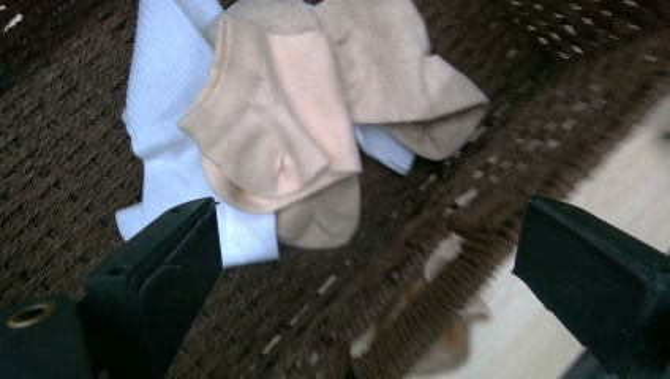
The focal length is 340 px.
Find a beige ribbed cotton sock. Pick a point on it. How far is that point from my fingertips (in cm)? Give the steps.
Where the fingertips would meet: at (364, 212), depth ~ 11.4 cm
Beige ribbed cotton sock: at (266, 122), depth ~ 18.5 cm
Forward = object depth - fingertip depth = 18.5 - 11.4 = 7.1 cm
Right of the fingertips ~ -4.7 cm
Down from the fingertips ~ -4.4 cm
Straight-line distance = sqrt(forward**2 + right**2 + down**2) = sqrt(7.1**2 + (-4.7)**2 + (-4.4)**2) = 9.6 cm
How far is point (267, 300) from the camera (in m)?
0.22
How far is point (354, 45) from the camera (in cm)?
21.1
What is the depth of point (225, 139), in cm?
17.7
